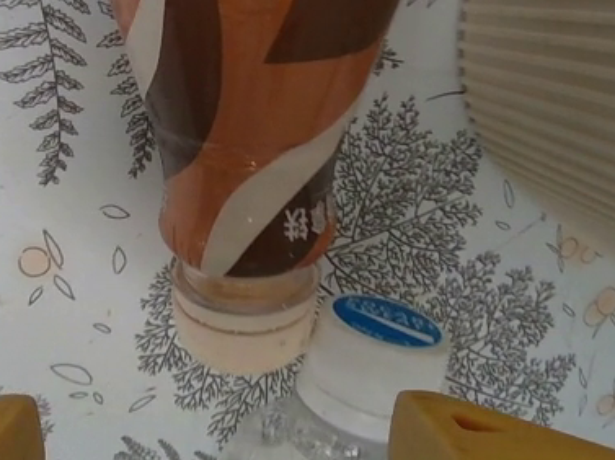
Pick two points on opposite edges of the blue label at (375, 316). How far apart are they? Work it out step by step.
Physical size ≈ 2.4 cm
Opposite edges: (333, 303), (440, 338)
Size in the image = √((440 - 333)² + (338 - 303)²) = 113 px
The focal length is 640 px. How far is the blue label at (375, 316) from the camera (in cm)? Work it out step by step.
Depth = focal length × physical size / size in the image = 640 × 2.4 / 113 = 13.6 cm
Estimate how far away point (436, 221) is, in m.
0.179
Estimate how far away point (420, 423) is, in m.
0.082
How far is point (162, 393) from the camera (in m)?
0.170
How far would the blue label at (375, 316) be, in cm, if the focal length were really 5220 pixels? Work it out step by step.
Depth = focal length × physical size / size in the image = 5220 × 2.4 / 113 = 110.9 cm
